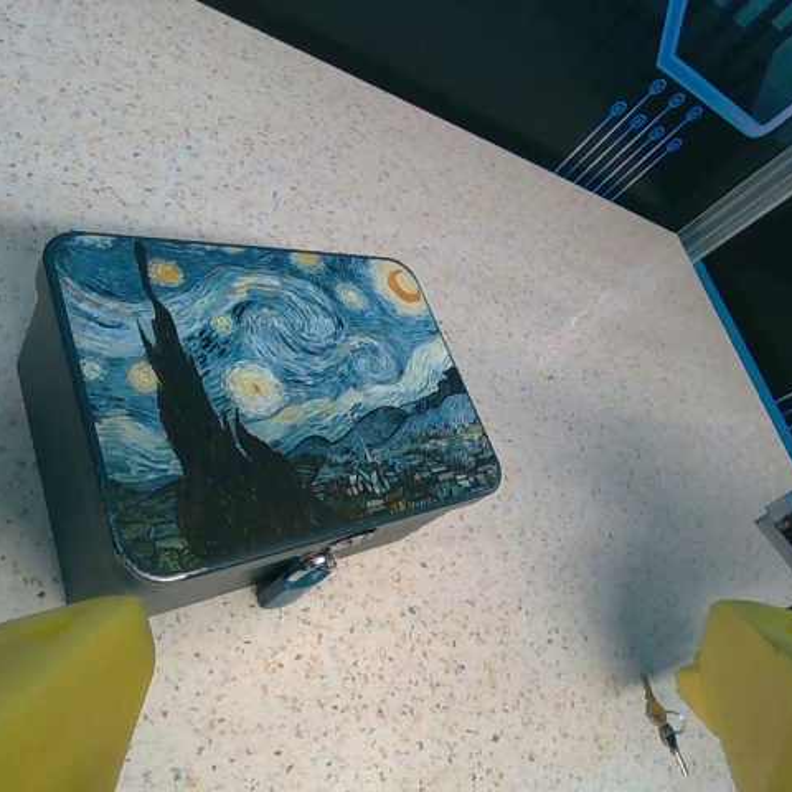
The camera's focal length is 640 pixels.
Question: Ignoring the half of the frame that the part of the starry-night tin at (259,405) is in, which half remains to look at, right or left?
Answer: right

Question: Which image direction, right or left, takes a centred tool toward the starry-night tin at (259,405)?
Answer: left

